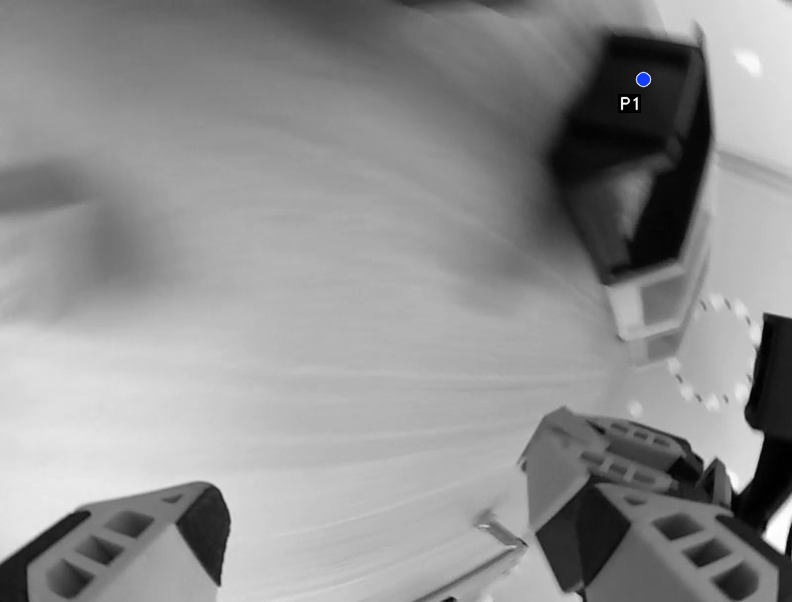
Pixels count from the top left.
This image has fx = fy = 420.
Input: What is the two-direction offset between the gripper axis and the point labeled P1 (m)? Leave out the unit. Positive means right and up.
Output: 0.157, 0.125
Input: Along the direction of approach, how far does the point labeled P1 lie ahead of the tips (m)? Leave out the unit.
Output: 0.185
